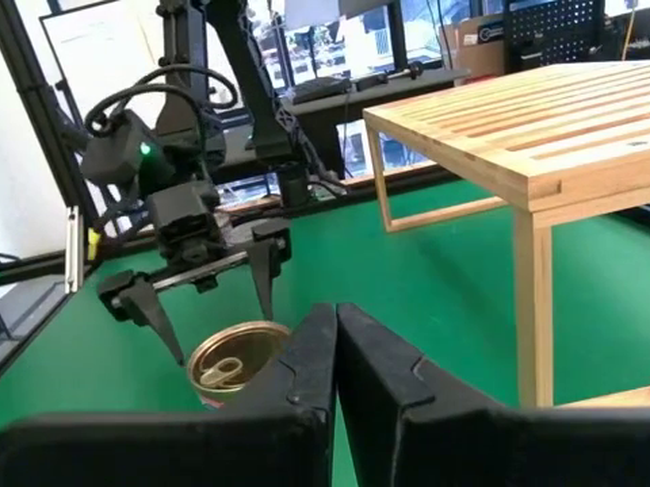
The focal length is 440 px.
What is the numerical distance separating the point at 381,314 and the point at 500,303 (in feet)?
0.362

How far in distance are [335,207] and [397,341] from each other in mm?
718

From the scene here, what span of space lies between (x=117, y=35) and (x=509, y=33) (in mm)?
2486

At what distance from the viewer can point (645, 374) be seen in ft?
1.027

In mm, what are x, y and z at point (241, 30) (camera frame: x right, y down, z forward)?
(-112, -286, 581)

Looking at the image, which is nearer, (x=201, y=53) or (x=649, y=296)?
(x=649, y=296)

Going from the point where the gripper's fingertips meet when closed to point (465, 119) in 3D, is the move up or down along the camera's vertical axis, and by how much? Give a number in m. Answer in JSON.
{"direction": "up", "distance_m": 0.119}

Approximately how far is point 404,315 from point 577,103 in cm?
22.6

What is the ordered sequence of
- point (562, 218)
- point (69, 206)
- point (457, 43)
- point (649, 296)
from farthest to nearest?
point (457, 43) → point (69, 206) → point (649, 296) → point (562, 218)

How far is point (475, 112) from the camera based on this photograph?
14.80 inches

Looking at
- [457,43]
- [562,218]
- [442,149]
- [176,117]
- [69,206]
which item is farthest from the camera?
[457,43]

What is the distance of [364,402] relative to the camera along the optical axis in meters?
0.078

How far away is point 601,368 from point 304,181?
20.60 inches

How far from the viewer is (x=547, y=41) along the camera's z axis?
2703mm

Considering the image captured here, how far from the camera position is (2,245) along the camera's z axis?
249.8 cm

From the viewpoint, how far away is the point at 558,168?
0.206m

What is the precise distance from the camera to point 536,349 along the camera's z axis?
24.6 centimetres

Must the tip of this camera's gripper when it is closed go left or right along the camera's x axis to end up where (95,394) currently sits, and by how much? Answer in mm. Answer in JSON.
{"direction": "left", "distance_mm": 218}

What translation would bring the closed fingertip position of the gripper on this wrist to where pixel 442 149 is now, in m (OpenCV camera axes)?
(0.076, -0.083, 0.196)

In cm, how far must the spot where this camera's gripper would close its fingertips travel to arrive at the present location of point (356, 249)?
48.7

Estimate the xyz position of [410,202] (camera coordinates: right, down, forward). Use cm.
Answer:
(14.0, -6.8, 73.8)

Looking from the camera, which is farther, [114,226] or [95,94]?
[95,94]

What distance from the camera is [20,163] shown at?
8.713 ft

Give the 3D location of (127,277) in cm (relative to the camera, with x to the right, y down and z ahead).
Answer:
(-17.5, 3.1, 37.6)

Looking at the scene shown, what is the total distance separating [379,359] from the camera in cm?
7.4

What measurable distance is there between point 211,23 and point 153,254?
38.4 centimetres
